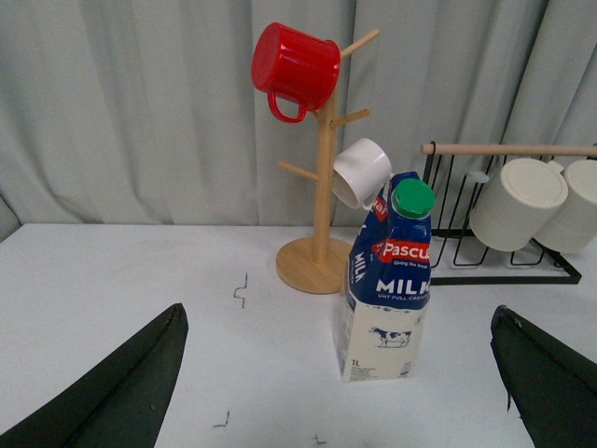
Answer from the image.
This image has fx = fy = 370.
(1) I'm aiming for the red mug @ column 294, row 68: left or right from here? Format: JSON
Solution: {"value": "left"}
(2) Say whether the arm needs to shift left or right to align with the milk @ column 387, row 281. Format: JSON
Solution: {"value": "right"}
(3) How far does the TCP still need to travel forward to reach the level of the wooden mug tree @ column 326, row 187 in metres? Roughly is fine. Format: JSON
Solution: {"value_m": 0.35}
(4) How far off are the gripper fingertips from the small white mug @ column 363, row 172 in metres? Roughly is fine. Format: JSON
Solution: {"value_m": 0.39}
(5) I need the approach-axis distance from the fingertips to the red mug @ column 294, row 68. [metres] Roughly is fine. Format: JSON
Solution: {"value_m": 0.31}
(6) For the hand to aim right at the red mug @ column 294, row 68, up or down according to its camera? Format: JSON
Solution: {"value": "up"}
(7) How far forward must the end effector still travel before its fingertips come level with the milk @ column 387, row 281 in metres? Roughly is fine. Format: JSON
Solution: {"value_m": 0.17}
